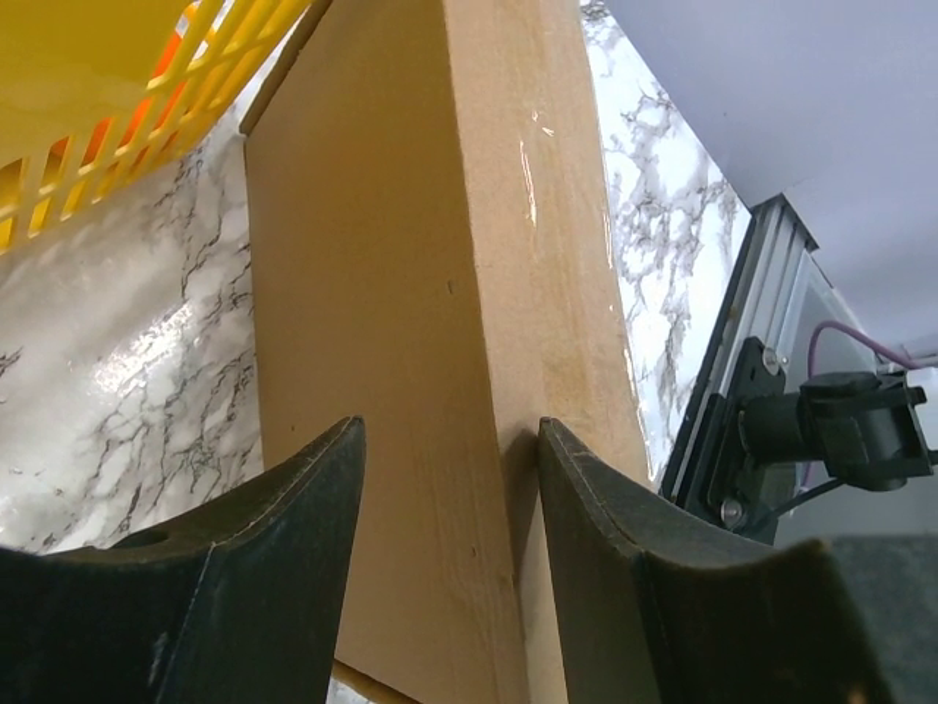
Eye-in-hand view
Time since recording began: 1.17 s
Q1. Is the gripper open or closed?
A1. The gripper is open, with a gap between its two fingers.

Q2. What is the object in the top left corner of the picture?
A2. It is a yellow plastic basket with slotted sides.

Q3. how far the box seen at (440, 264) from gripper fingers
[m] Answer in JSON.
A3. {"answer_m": 0.045}

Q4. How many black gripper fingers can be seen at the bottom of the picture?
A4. Two fingers

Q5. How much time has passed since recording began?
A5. 1.17 seconds

